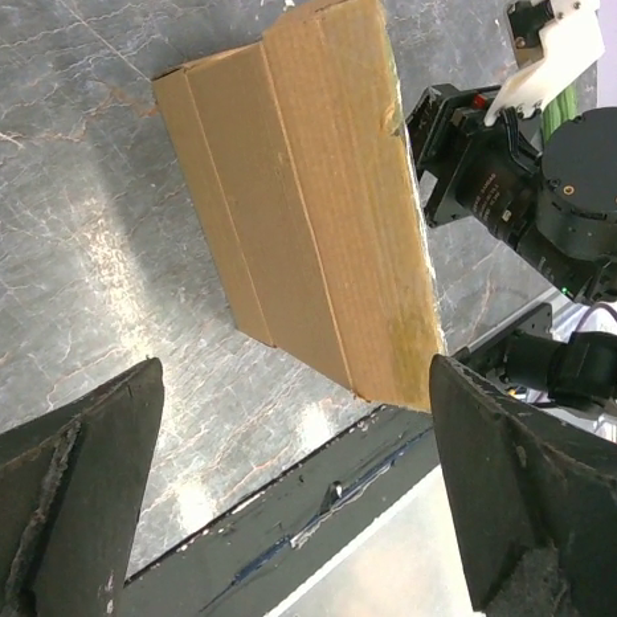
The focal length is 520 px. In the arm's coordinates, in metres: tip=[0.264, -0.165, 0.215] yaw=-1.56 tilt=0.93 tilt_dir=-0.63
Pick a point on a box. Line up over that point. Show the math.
Box: at (286, 126)
Where the gripper would land: (82, 289)
Error right in the image ~ 0.051 m
Error up in the image ~ 0.080 m
Image right, in the arm's axes = (cos(yaw), sin(yaw)) = (cos(-1.56), sin(-1.56)) = (0.011, -1.000)
Image up, in the arm's axes = (-sin(yaw), cos(yaw)) = (1.000, 0.011)
Move = error right * image right + error up * image up = 0.051 * (0.011, -1.000) + 0.080 * (1.000, 0.011) = (0.081, -0.050) m
Goal = tip + move = (0.264, -0.165) + (0.081, -0.050) = (0.345, -0.215) m
Length of the move = sqrt(0.081**2 + (-0.050)**2) = 0.095 m
Lined up already (within 0.02 m)? 0.095 >= 0.02, so no
